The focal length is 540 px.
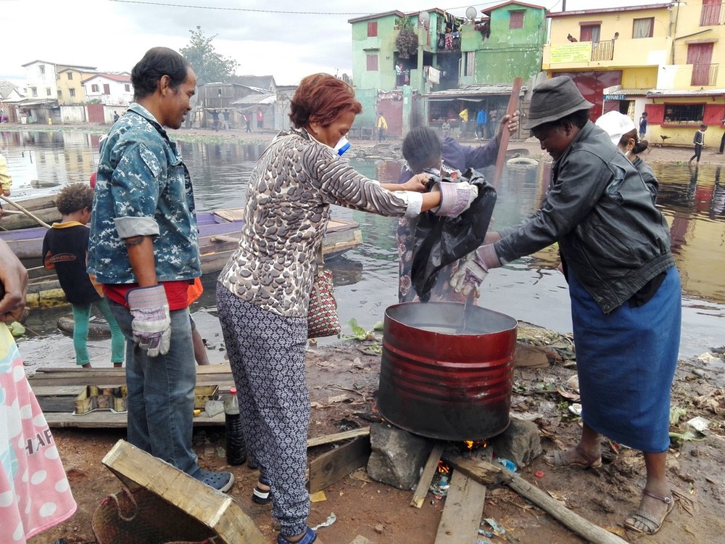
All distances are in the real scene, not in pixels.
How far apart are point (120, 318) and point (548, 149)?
2484 millimetres

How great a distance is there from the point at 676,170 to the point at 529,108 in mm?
24344

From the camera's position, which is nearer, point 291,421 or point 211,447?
point 291,421

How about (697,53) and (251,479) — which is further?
(697,53)

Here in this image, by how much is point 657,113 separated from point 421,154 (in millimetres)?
34079

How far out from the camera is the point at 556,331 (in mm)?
6262

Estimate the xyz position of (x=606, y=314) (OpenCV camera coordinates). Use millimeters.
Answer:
(1283, 223, 2830)

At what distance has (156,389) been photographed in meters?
2.75

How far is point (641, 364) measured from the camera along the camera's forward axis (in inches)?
110

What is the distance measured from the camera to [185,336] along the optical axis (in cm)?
277

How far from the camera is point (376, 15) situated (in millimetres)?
40594

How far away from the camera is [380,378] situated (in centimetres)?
337

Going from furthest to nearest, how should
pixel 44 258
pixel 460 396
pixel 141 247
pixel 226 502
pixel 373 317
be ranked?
pixel 373 317 > pixel 44 258 > pixel 460 396 > pixel 141 247 > pixel 226 502

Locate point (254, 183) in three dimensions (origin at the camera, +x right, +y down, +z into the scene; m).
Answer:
(-0.49, -0.40, 2.43)

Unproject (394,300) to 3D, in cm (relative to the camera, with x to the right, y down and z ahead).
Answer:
(48, 43, 816)

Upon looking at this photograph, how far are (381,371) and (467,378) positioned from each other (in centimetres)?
60

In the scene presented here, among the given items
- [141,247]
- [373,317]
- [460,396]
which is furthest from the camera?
[373,317]

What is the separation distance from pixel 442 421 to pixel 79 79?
87311mm

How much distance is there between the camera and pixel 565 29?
35312mm

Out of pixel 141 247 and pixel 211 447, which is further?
pixel 211 447

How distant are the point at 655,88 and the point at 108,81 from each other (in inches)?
2634

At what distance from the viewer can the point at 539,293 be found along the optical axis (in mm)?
8234

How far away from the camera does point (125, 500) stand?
2.36 metres
